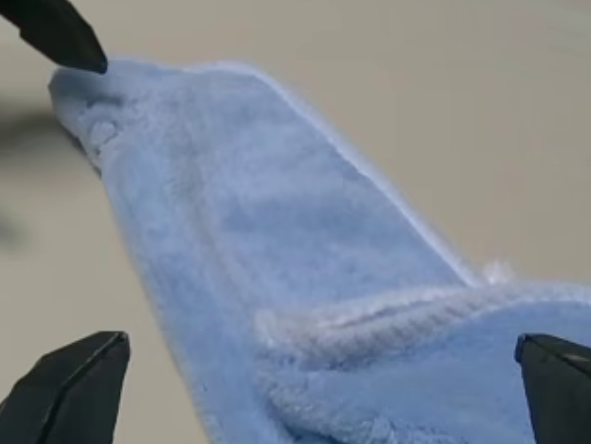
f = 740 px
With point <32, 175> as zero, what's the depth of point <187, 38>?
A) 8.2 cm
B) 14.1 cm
B
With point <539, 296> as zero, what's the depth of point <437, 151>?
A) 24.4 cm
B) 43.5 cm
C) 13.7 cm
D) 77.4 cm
C
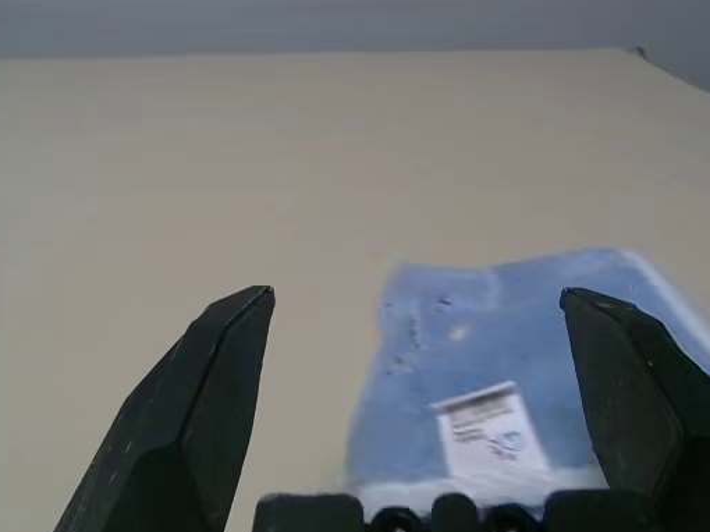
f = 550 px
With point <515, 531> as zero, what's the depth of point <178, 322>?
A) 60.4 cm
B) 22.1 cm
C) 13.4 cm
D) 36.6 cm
B
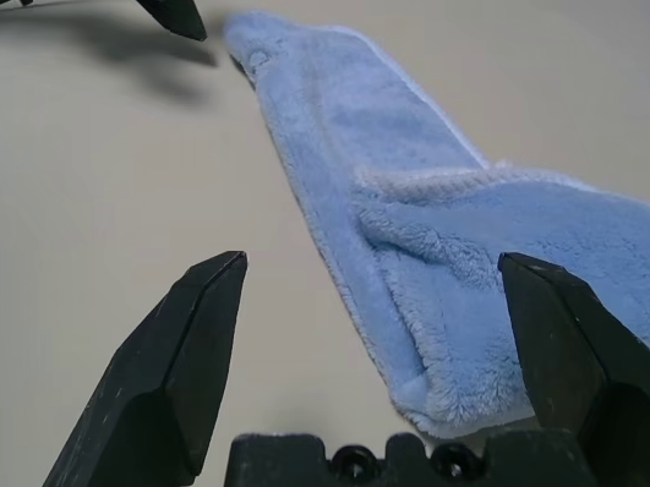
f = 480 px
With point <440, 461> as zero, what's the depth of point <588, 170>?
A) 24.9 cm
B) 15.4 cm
A
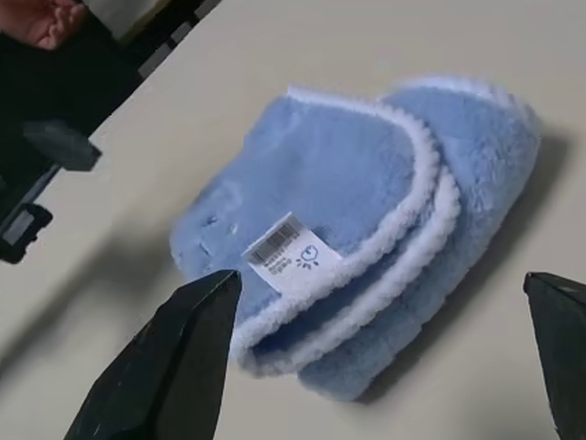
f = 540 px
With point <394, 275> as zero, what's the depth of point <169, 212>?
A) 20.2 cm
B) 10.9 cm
A
